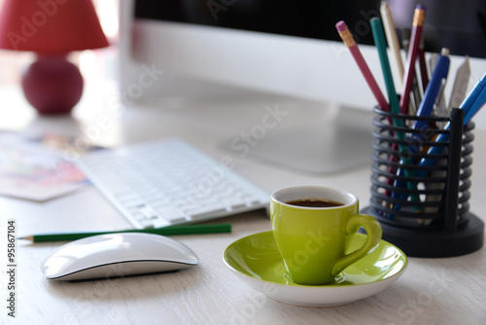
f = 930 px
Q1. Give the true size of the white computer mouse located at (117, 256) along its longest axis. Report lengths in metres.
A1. Around 0.108 m

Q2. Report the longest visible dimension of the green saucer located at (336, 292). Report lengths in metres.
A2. Around 0.123 m

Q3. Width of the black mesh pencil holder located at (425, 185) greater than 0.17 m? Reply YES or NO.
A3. NO

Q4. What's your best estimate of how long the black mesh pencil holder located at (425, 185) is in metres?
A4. Around 0.110 m

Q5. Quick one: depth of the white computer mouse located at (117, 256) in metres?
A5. Around 0.659 m

